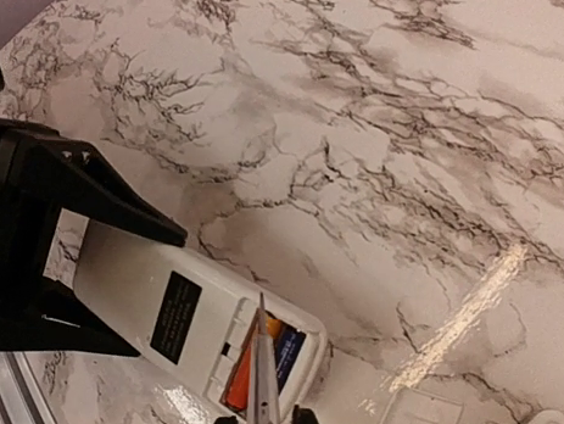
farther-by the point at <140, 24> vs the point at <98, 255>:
20.2 cm.
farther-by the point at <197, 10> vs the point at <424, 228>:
15.1 cm.
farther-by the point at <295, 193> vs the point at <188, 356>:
9.1 cm.
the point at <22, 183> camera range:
14.2 cm.
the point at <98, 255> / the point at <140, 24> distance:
30.1 cm.
